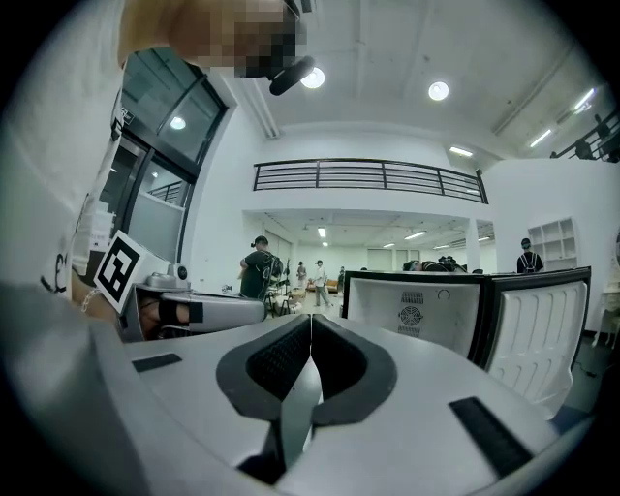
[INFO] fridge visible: yep
